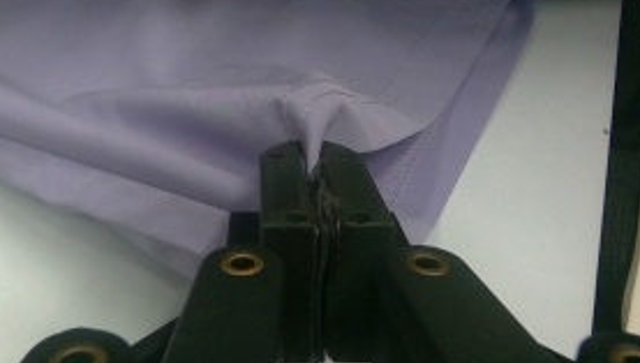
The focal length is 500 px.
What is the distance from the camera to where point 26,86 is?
0.524 feet

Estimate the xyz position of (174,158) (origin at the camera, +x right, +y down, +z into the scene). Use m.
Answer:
(-0.042, -0.007, 0.141)

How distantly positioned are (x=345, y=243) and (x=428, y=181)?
0.090 metres

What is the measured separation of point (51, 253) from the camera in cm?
13.8

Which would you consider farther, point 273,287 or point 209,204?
point 209,204

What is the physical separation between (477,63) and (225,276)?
15.5 centimetres

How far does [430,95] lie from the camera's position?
179 mm

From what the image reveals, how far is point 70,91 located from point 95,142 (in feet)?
0.111

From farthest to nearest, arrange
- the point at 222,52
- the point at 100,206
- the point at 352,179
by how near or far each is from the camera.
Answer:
the point at 222,52
the point at 100,206
the point at 352,179

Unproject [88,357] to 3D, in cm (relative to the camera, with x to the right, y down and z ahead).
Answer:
(-2.8, 2.1, 5.8)

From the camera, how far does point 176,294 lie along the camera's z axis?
0.130 m

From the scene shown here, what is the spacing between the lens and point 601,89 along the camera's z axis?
0.654 ft

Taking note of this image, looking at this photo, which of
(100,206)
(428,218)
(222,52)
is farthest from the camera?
(222,52)

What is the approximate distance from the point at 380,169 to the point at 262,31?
0.072 metres

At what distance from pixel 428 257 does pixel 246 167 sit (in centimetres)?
8.0

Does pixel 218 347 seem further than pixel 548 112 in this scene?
No

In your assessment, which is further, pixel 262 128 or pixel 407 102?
pixel 407 102

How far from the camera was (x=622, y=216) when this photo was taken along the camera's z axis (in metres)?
0.183

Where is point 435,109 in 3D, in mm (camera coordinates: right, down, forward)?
(39, -24, 176)

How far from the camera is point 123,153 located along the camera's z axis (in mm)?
139

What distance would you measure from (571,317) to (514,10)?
0.125m

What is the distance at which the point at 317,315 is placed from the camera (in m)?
0.084

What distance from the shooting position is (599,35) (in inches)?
8.47
